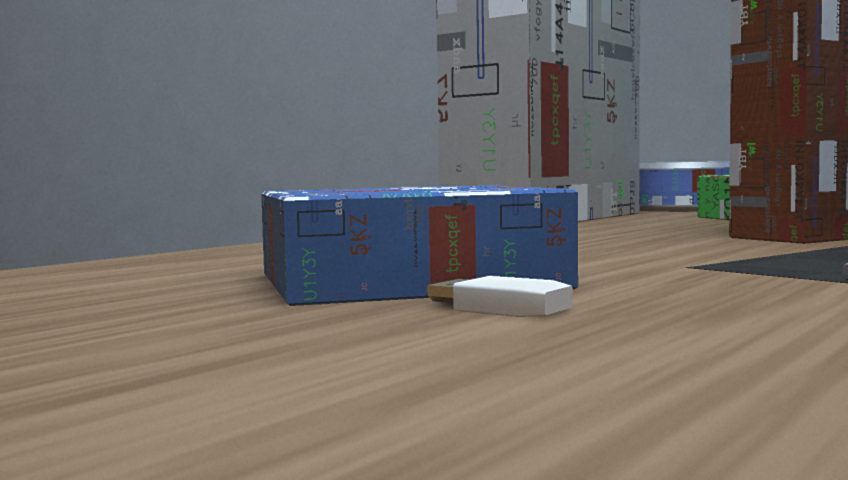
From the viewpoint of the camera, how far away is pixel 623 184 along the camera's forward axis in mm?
600

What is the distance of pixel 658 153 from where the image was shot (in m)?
2.95

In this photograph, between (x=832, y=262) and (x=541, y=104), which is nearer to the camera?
(x=832, y=262)

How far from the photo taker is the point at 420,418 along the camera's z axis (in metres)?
0.13

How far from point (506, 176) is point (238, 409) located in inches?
15.12

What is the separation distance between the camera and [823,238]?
1.261 ft

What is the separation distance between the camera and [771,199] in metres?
0.39

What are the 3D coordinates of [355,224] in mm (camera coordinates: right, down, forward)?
(-18, -4, 238)

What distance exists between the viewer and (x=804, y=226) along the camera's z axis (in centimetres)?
37.8

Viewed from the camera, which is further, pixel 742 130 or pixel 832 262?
pixel 742 130

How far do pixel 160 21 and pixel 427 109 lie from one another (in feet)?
2.90

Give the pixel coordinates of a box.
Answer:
[414, 239]

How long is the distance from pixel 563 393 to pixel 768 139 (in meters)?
0.29

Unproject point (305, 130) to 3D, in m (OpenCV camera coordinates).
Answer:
(-0.380, -0.351, 2.869)

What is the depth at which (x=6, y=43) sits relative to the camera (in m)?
2.79

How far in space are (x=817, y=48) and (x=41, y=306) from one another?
315 millimetres

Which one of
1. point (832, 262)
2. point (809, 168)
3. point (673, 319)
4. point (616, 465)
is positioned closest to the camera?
point (616, 465)

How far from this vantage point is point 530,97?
0.49m
